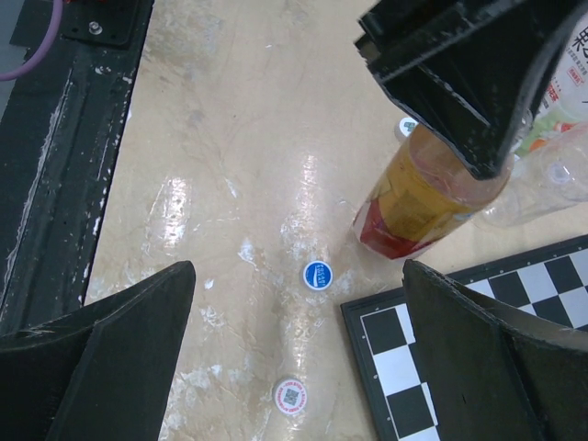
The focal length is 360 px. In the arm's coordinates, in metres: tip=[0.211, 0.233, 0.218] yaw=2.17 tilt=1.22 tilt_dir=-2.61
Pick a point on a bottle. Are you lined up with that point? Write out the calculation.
Bottle: at (548, 183)
Going straight down, the gripper lands at: (263, 316)
Offset right in the picture ≈ 0.242 m
Offset up in the picture ≈ 0.110 m
Picture right, in the arm's axes = (cos(yaw), sin(yaw)) = (cos(2.17), sin(2.17)) = (-0.564, 0.826)
Picture up, in the arm's axes = (-sin(yaw), cos(yaw)) = (-0.826, -0.564)
Move = offset right · picture right + offset up · picture up = 0.242 · (-0.564, 0.826) + 0.110 · (-0.826, -0.564) = (-0.227, 0.138) m
New position = tip + move = (0.211, 0.233) + (-0.227, 0.138) = (-0.016, 0.371) m
Length of the move = √((-0.227)² + 0.138²) = 0.266 m
Lined up (within 0.02 m)? 0.266 ≥ 0.02, so no
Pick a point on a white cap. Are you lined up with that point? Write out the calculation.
White cap: at (290, 399)
Going straight down, the gripper lands at: (263, 316)
Offset right in the picture ≈ 0.025 m
Offset up in the picture ≈ -0.070 m
Picture right, in the arm's axes = (cos(yaw), sin(yaw)) = (cos(2.17), sin(2.17)) = (-0.564, 0.826)
Picture up, in the arm's axes = (-sin(yaw), cos(yaw)) = (-0.826, -0.564)
Move = offset right · picture right + offset up · picture up = 0.025 · (-0.564, 0.826) + (-0.070) · (-0.826, -0.564) = (0.044, 0.060) m
New position = tip + move = (0.211, 0.233) + (0.044, 0.060) = (0.255, 0.293) m
Length of the move = √(0.044² + 0.060²) = 0.074 m
Lined up (within 0.02 m)? 0.074 ≥ 0.02, so no
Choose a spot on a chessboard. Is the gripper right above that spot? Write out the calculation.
Chessboard: at (542, 282)
Going straight down, the gripper lands at: (263, 316)
Offset right in the picture ≈ 0.287 m
Offset up in the picture ≈ 0.036 m
Picture right, in the arm's axes = (cos(yaw), sin(yaw)) = (cos(2.17), sin(2.17)) = (-0.564, 0.826)
Picture up, in the arm's axes = (-sin(yaw), cos(yaw)) = (-0.826, -0.564)
Move = offset right · picture right + offset up · picture up = 0.287 · (-0.564, 0.826) + 0.036 · (-0.826, -0.564) = (-0.192, 0.217) m
New position = tip + move = (0.211, 0.233) + (-0.192, 0.217) = (0.019, 0.450) m
Length of the move = √((-0.192)² + 0.217²) = 0.290 m
Lined up (within 0.02 m)? 0.290 ≥ 0.02, so no
